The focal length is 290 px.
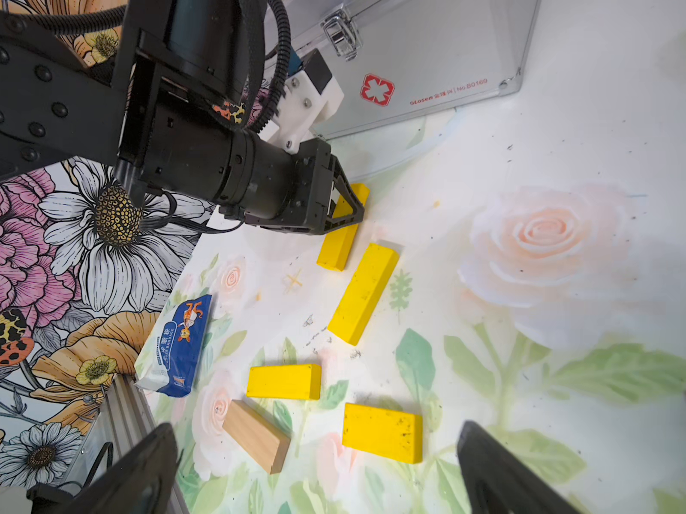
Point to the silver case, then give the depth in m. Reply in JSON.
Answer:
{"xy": [424, 57], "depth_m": 0.284}

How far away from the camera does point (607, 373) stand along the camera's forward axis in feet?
0.586

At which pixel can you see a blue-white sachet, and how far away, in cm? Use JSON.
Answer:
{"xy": [180, 348], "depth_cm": 39.9}

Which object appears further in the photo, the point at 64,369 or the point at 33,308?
the point at 64,369

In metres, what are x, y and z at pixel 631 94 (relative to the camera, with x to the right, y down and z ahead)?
(0.206, -0.109, 0.234)

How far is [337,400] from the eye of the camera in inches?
10.26

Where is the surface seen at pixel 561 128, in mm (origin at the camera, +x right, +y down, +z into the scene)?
(171, -95, 250)

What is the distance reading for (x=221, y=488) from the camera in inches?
11.48

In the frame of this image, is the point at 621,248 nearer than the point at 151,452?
No

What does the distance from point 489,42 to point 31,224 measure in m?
0.664

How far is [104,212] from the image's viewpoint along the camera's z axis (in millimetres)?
497

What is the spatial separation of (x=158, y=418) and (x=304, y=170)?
1.374 feet

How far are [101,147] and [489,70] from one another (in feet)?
1.006

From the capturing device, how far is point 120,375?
1.779 ft

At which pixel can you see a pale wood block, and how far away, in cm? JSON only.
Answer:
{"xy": [257, 433], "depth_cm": 27.9}

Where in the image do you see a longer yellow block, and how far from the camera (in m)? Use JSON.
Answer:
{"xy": [364, 297], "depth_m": 0.274}

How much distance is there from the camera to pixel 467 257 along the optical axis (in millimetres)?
249

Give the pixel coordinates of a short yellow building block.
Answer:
(341,231)

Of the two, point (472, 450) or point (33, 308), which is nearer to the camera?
point (472, 450)

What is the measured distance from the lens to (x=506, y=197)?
25.2cm

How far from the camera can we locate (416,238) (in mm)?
281

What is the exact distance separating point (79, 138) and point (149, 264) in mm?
509
